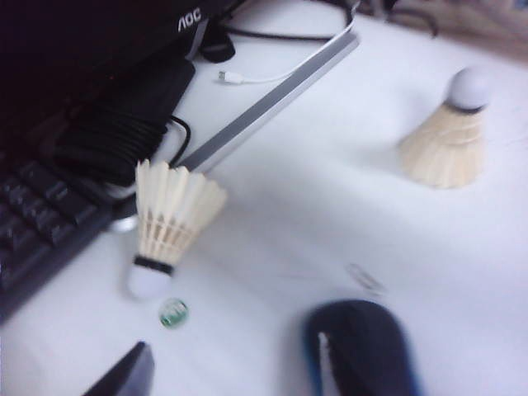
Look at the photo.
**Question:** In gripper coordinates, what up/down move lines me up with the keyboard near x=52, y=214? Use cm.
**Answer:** 5.9 centimeters down

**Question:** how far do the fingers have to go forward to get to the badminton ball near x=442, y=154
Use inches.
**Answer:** 7.5 inches

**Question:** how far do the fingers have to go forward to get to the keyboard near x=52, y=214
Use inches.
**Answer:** 6.3 inches

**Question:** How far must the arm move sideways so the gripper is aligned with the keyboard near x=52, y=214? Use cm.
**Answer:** 14.7 centimeters left

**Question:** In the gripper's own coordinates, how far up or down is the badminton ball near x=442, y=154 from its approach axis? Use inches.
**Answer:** 1.0 inches down

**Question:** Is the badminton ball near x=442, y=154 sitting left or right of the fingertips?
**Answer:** right

